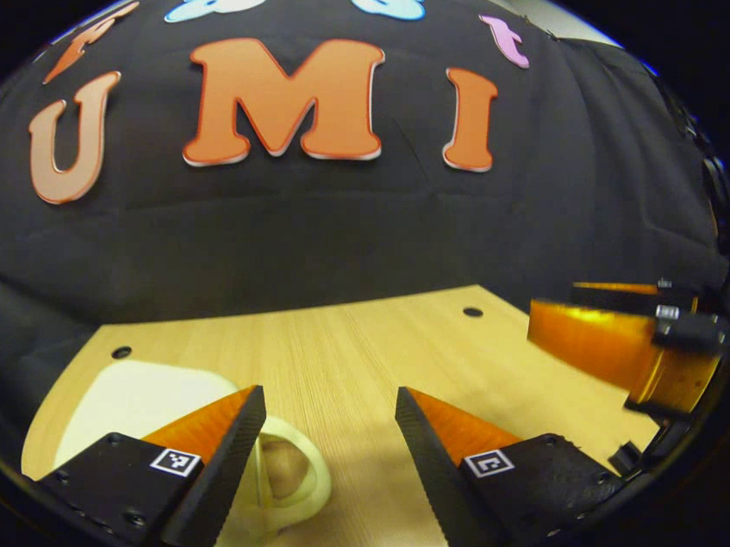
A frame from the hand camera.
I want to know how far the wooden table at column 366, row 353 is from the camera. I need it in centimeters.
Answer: 52.6 cm from the camera.
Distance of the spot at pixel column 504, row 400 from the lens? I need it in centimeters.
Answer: It's 39.4 cm away.
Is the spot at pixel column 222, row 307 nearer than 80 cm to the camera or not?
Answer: Yes
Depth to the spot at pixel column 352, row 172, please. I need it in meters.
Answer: I'd say 0.529 m.
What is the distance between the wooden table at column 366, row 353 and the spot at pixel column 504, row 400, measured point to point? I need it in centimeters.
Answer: Looks like 29.0 cm.
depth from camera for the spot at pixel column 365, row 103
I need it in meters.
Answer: 0.460 m.
